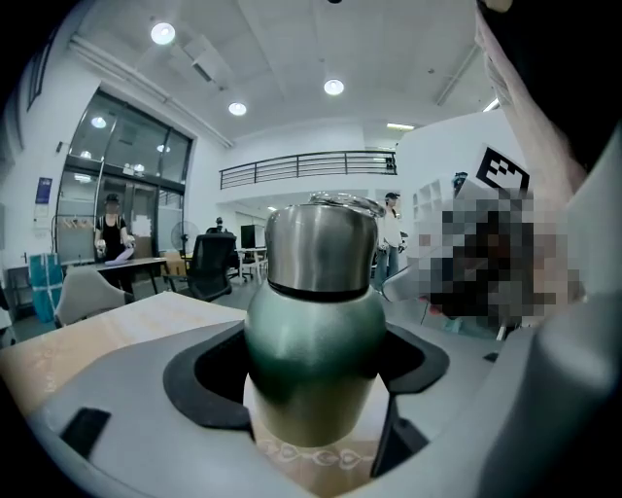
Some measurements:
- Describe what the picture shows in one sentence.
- A fisheye view from a gripper shows a green and silver metal bottle between its jaws at a light-coloured table, with chairs, desks and a few people in a bright, high-ceilinged room behind.
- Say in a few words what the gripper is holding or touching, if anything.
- A green and silver metal bottle
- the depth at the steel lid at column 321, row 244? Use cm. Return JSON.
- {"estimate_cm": 7.9}
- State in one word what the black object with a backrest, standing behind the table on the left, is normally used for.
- Sitting
